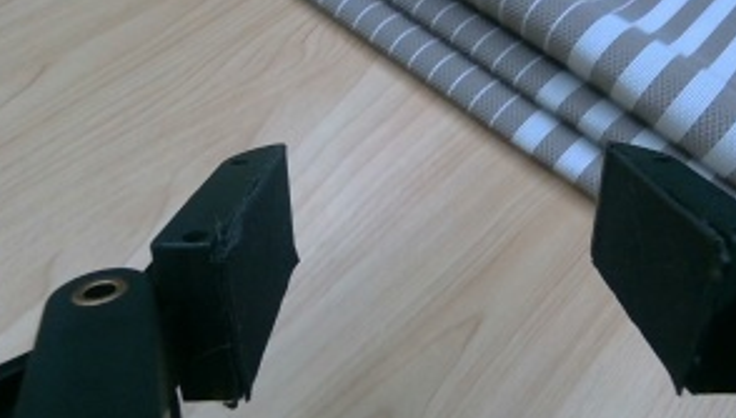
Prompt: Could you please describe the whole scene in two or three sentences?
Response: The photo looks down on a light surface with a wood-grain pattern. A folded or layered striped fabric in grey-brown and white lies in the upper right corner. Black gripper parts reach into view from the lower left and the right.

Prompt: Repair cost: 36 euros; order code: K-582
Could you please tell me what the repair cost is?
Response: The repair cost is 36 euros.

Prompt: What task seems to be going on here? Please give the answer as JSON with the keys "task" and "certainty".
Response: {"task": "possibly handling or folding a striped cloth", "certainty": "low"}

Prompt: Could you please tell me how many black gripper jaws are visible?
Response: Two jaws.

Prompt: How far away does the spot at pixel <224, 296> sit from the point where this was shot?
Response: 7.8 cm.

